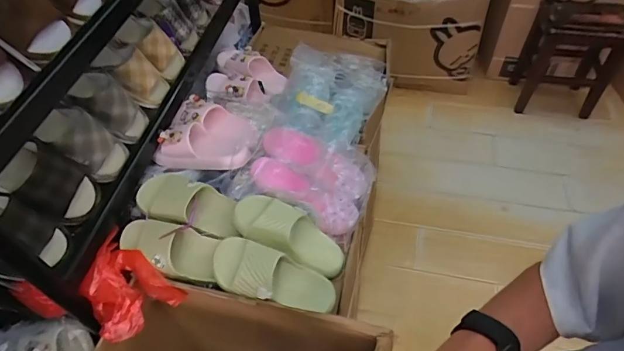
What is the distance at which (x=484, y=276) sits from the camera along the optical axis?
1.653 meters

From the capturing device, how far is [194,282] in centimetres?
79.4

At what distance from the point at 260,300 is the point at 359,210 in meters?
0.284

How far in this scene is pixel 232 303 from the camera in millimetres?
773

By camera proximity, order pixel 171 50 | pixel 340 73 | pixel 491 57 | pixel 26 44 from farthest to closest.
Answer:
pixel 491 57
pixel 340 73
pixel 171 50
pixel 26 44

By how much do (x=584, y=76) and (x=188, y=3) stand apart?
1.837 m

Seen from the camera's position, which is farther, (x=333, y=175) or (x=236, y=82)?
(x=236, y=82)

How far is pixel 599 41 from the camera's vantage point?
1.843 m

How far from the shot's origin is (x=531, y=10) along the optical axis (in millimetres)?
2023

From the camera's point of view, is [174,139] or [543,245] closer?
[174,139]

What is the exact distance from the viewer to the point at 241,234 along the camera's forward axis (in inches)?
32.75

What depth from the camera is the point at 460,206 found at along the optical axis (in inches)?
73.06

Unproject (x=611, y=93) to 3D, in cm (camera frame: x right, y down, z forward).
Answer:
(143.5, -39.4, 206.7)

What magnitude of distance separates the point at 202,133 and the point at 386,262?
104.2 centimetres

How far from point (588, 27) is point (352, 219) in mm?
1530

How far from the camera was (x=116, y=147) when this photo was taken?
33.10 inches

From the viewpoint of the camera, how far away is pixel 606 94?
6.760 ft

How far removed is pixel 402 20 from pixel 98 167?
1.487 m

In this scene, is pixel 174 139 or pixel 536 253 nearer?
pixel 174 139

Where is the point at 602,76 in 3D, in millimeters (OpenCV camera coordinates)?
(1363, -463, 2023)

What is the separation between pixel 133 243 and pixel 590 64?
6.836 feet

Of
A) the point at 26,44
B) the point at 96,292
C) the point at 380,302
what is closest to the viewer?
the point at 26,44

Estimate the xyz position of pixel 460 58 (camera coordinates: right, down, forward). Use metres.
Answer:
(0.719, -0.566, 2.091)
